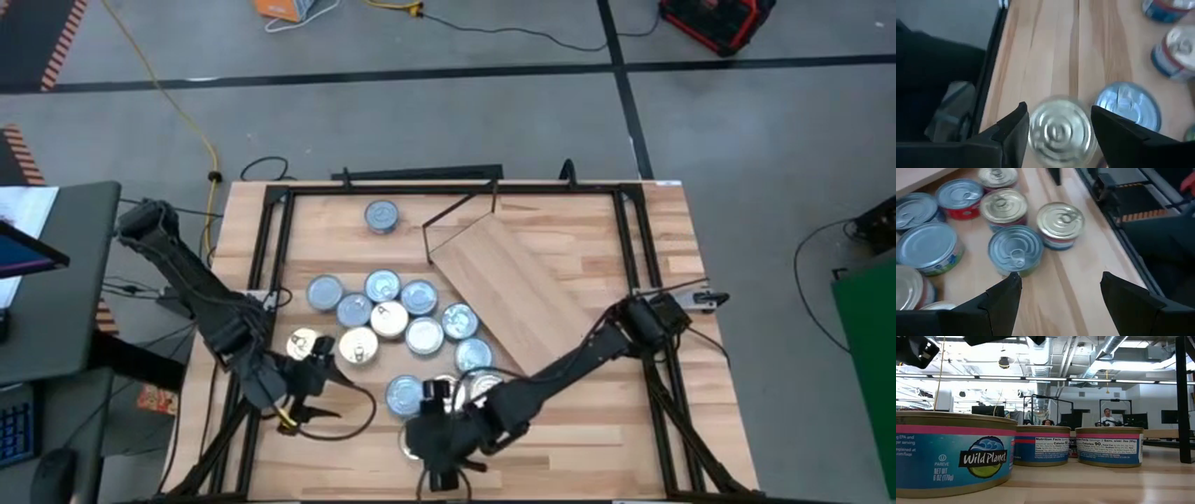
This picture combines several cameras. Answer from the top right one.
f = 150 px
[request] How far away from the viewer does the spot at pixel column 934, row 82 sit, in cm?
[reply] 25.8 centimetres
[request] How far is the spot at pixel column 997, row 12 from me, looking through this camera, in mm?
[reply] 304 millimetres
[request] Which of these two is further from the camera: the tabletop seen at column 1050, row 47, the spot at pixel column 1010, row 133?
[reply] the tabletop seen at column 1050, row 47
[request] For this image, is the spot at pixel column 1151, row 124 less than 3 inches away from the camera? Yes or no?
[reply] no
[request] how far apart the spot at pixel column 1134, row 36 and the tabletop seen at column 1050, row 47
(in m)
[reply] 0.159 metres
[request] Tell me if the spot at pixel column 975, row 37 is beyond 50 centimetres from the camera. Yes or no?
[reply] no
